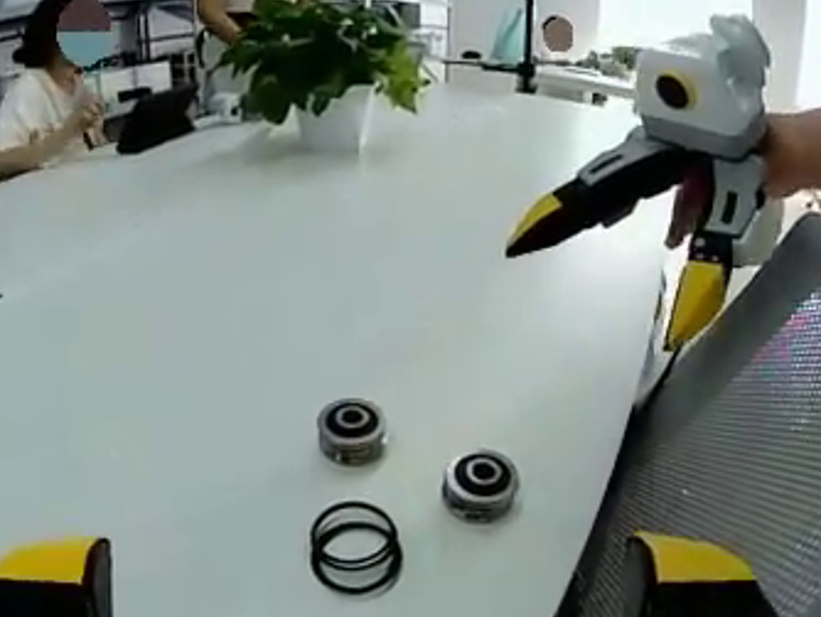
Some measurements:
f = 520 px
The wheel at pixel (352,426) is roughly 3.9 centimetres across.
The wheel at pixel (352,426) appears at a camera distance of 30.1 centimetres.
